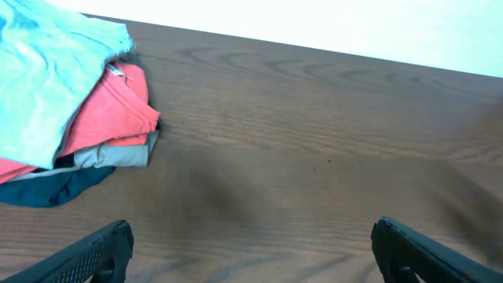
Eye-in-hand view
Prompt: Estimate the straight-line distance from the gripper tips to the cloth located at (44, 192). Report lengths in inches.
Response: ~13.5 in.

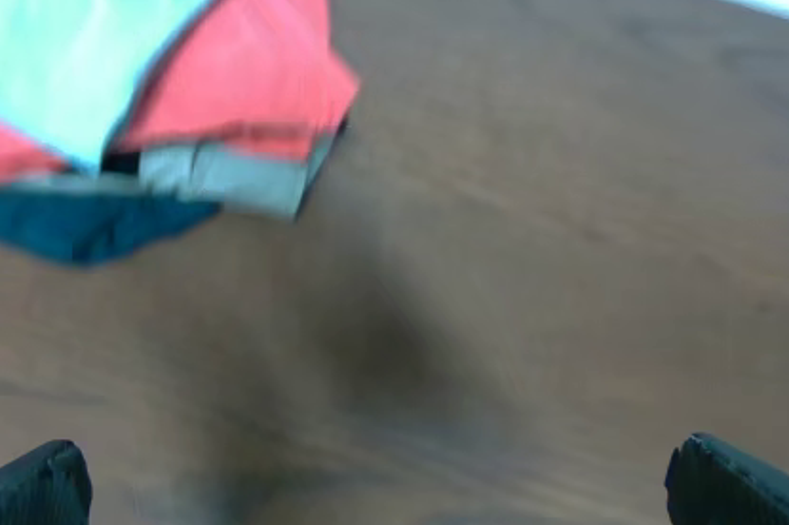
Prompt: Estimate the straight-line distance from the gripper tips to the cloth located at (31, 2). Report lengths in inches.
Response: ~10.1 in.

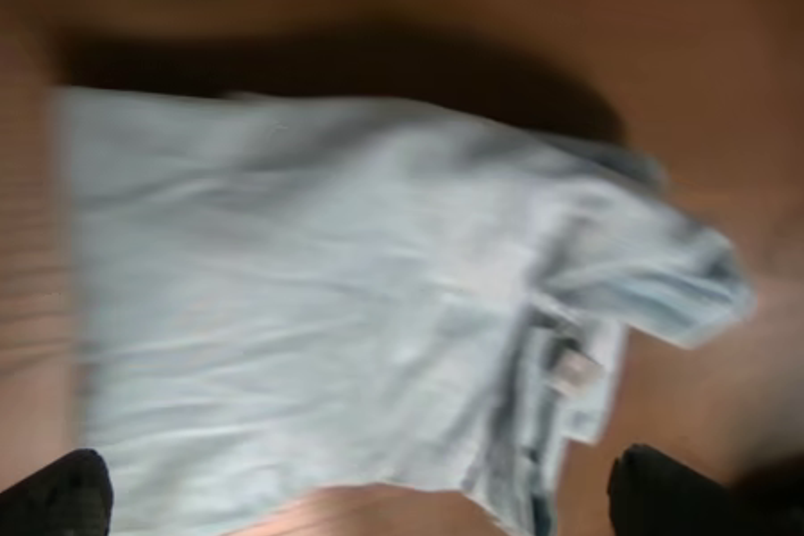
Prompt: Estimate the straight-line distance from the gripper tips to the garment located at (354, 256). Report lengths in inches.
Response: ~5.3 in.

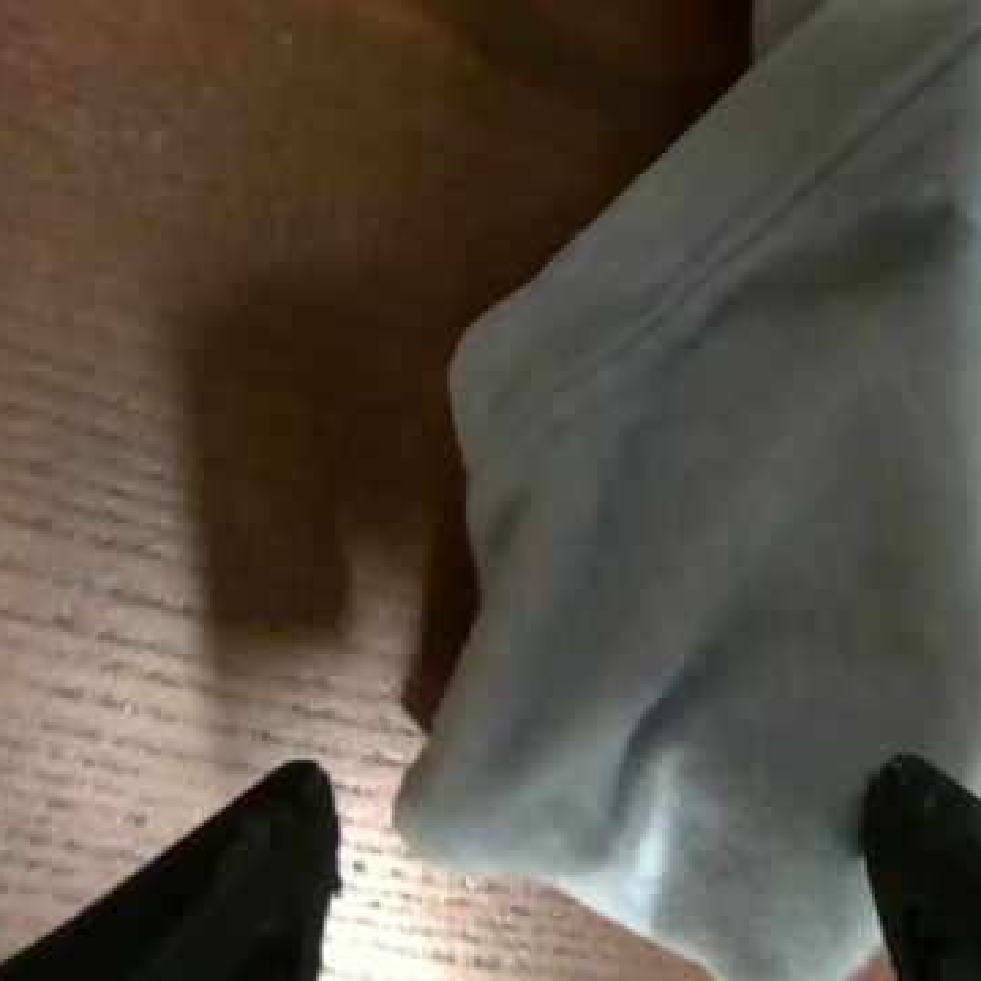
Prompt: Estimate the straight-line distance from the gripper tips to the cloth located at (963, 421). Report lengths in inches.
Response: ~2.4 in.

